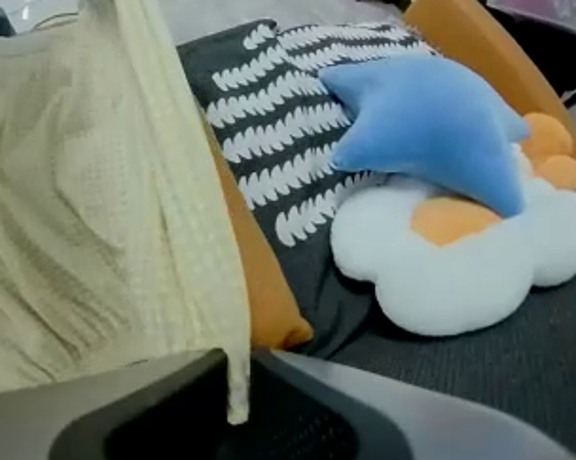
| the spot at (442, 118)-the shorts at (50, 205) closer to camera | the shorts at (50, 205) |
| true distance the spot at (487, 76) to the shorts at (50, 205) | 84 cm |
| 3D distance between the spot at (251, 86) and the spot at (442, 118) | 28 cm |
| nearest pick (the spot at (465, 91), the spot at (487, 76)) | the spot at (465, 91) |
